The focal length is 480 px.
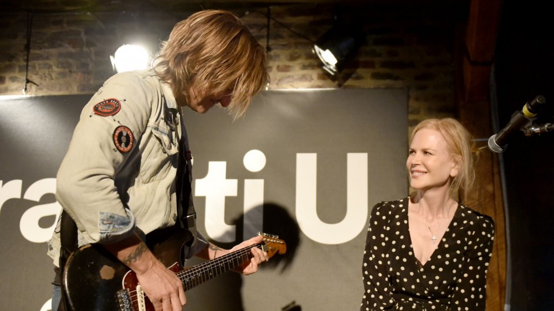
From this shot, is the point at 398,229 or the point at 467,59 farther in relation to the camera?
the point at 467,59

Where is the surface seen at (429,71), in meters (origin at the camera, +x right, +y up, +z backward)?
(1.16, 0.64, -3.68)

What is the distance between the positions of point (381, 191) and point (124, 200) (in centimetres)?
218

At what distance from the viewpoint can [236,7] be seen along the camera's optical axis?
3.96 metres

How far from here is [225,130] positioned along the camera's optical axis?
372cm

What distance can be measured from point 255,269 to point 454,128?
1.25 meters

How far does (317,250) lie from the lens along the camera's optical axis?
3459 mm

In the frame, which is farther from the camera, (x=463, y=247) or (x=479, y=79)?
(x=479, y=79)

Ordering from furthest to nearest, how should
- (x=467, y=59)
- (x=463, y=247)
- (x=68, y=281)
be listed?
(x=467, y=59) → (x=463, y=247) → (x=68, y=281)

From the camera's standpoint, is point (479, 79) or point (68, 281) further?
point (479, 79)

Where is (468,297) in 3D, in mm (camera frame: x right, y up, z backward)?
(888, -660, -2234)

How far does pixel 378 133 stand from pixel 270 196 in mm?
921

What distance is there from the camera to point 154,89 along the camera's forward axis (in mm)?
1784

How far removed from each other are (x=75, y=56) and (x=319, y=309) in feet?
9.38

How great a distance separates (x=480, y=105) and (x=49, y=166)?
3312mm

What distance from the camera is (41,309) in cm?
361

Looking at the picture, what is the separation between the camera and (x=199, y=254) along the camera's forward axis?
2.51 meters

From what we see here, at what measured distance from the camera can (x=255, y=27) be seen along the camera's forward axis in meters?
3.95

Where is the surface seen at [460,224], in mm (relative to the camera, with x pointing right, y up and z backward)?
(898, -340, -2363)

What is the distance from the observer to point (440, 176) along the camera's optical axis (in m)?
2.35

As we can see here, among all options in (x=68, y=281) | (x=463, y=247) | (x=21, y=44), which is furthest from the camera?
(x=21, y=44)

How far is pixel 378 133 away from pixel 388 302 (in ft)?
5.04

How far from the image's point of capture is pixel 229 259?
7.86ft
